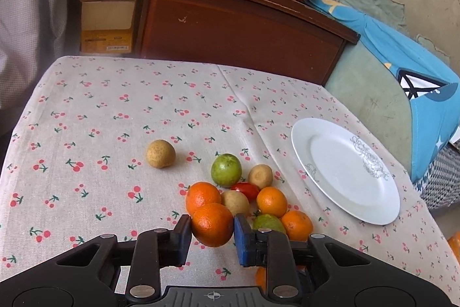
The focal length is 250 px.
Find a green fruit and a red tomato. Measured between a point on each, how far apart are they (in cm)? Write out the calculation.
Green fruit: at (226, 170), depth ≈ 22.3 cm
Red tomato: at (249, 189), depth ≈ 22.2 cm
Offset in the image plane ≈ 2.8 cm
Depth offset = 22.3 − 22.2 = 0.1 cm
Total distance = √(offset in the image plane² + depth offset²) = √(2.8² + 0.1²) = 2.8 cm
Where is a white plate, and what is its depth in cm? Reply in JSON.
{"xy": [342, 165], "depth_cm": 32.1}
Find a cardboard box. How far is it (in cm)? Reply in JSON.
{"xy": [105, 10], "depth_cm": 42.0}
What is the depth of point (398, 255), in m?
0.228
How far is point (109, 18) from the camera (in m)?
0.435
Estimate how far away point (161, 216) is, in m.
0.195
